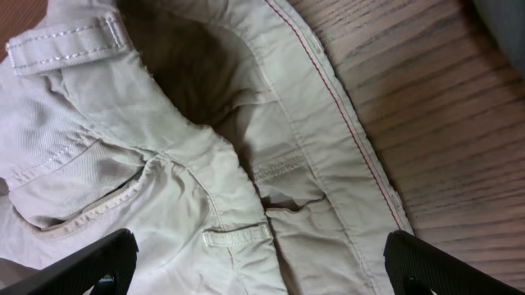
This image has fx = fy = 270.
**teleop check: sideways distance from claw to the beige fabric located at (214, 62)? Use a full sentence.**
To be in line with the beige fabric, the fingertips should slide 1.2 inches to the left.

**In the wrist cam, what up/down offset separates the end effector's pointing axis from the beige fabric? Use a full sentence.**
The up/down move of the end effector in its own frame that lines it up with the beige fabric is 1.9 inches up.

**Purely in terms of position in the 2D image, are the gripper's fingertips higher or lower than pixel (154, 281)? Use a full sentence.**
The gripper's fingertips are higher in the 2D image.

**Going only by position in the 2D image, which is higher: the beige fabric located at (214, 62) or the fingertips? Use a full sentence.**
In the 2D image, the beige fabric located at (214, 62) appears higher than the fingertips.

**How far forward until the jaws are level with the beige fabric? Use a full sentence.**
In the pointing direction, the distance still to close between the jaws and the beige fabric is 4.5 inches.

